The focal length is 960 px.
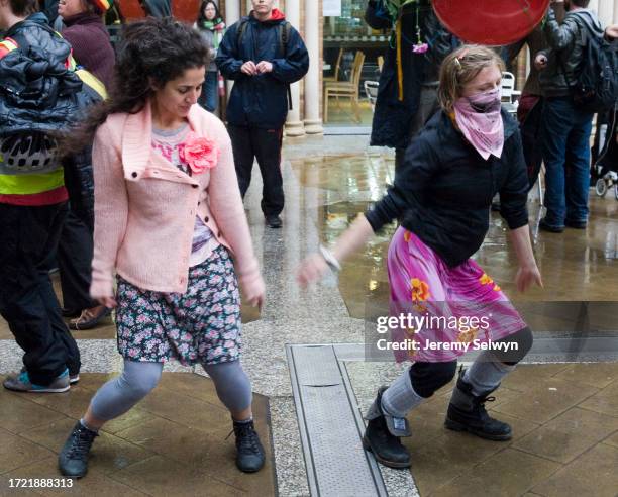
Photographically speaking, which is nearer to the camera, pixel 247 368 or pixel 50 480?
pixel 50 480

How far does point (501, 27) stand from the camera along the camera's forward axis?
5.14 meters

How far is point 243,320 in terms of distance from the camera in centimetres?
562

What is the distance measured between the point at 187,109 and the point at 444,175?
997mm

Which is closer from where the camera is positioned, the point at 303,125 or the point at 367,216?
the point at 367,216

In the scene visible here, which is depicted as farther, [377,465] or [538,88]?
[538,88]

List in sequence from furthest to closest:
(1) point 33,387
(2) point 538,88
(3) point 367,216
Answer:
(2) point 538,88 > (1) point 33,387 > (3) point 367,216

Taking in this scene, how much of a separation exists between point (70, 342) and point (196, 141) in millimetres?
1577

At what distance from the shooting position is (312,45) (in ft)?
44.4

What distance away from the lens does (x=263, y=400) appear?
4.45 meters

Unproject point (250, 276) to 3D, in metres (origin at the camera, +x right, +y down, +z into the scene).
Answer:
(-0.22, 0.11, 3.65)

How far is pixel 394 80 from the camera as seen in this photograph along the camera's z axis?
7.33 meters

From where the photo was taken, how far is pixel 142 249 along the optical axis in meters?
3.52

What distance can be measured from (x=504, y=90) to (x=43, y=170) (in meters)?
8.54

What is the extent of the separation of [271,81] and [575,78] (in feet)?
8.03

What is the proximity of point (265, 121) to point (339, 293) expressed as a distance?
2251mm

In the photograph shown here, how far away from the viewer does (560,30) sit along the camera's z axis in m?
7.48

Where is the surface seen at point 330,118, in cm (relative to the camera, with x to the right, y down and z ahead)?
(33, -195, 1445)

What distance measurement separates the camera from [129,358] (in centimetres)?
355

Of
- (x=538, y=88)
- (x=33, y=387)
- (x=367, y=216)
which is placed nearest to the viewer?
(x=367, y=216)

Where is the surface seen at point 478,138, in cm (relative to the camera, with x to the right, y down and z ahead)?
(63, -41, 359)

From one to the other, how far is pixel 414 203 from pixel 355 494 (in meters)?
1.12

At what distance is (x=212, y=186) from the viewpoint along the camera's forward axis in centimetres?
359
